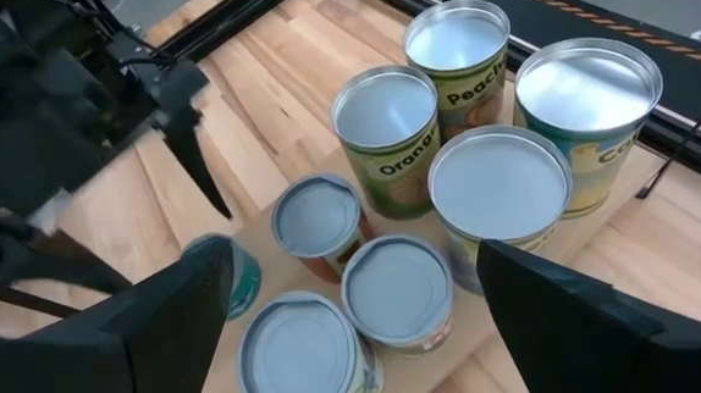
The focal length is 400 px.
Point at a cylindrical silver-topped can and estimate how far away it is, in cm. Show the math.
Position in the image: (500, 177)
Edges: (443, 220), (572, 185)
Size in pixels = sqrt((572 - 443)**2 + (220 - 185)**2) = 134 px
Physical size ~ 6.4 cm
Distance from the camera = focal length * physical size / size in pixels = 400 * 6.4 / 134 = 19.1 cm
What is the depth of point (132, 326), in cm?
6.1
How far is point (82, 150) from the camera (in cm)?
18.0
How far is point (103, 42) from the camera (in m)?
0.546
